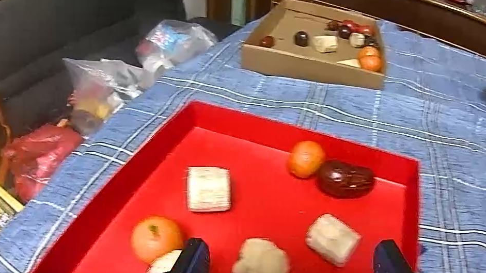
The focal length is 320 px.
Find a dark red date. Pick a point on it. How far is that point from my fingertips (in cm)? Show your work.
Where the fingertips would meet: at (290, 242), depth ~ 13.1 cm
Dark red date: at (344, 177), depth ~ 25.8 cm
Forward = object depth - fingertip depth = 25.8 - 13.1 = 12.7 cm
Right of the fingertips ~ 4.4 cm
Down from the fingertips ~ -2.0 cm
Distance = sqrt(forward**2 + right**2 + down**2) = sqrt(12.7**2 + 4.4**2 + (-2.0)**2) = 13.6 cm
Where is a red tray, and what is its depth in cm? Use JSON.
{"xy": [218, 125], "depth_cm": 31.5}
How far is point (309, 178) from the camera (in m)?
0.285
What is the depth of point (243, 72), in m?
0.418
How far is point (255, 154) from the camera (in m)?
0.302
